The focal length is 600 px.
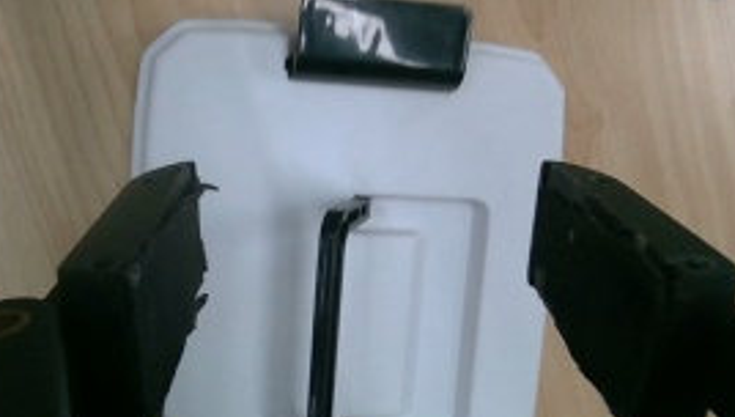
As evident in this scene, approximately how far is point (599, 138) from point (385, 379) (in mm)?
153

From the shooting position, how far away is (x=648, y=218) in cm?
8.3

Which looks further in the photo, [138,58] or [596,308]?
[138,58]

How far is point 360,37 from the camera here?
0.216 metres

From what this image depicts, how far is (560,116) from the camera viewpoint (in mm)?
283

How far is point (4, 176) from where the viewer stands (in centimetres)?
22.7

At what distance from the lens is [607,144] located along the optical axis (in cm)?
29.7

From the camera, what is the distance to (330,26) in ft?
0.697

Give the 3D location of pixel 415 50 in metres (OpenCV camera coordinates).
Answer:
(0.018, -0.059, 0.222)

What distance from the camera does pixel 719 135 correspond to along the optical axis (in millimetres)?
313

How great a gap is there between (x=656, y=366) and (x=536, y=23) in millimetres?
232

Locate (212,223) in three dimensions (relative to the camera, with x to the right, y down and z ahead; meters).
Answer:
(-0.066, 0.006, 0.250)

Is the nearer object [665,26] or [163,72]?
[163,72]

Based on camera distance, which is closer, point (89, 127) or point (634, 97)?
point (89, 127)

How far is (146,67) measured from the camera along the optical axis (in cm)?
23.0

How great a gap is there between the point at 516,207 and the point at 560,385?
3.78 inches

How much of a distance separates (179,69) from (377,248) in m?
0.115
